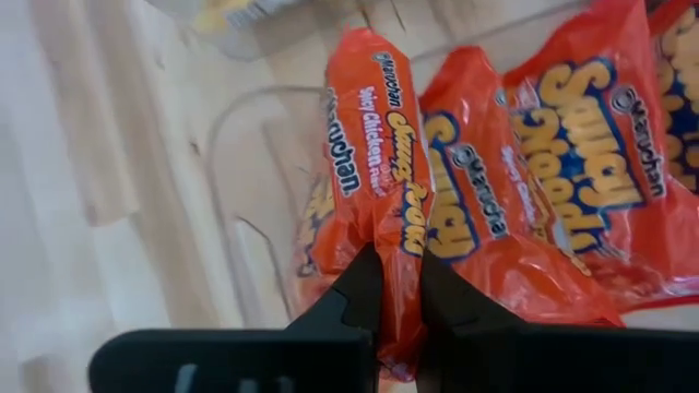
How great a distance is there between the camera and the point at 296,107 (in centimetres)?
26.0

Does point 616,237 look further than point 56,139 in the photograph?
No

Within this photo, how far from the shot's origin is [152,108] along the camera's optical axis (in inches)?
10.78

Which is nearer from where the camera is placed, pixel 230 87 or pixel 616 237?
pixel 616 237

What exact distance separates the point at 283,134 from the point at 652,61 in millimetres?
211

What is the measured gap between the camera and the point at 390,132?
0.368ft

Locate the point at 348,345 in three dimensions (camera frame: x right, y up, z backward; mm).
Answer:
(-1, -14, -34)

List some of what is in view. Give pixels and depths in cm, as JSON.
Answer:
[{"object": "red-orange packet", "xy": [376, 164], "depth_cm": 10.7}]

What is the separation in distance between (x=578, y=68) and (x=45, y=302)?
390mm

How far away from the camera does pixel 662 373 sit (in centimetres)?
3.6

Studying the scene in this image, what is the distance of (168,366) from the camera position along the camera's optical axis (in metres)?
0.035

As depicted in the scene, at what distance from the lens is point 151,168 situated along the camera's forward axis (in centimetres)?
27.1

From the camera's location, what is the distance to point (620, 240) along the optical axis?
0.500 ft

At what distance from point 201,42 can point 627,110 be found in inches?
10.99

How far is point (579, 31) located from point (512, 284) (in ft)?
0.379

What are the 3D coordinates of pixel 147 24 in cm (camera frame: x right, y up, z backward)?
(-16.6, 13.9, -27.8)

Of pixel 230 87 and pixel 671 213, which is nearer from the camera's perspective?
pixel 671 213

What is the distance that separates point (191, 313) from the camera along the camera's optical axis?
0.857 feet
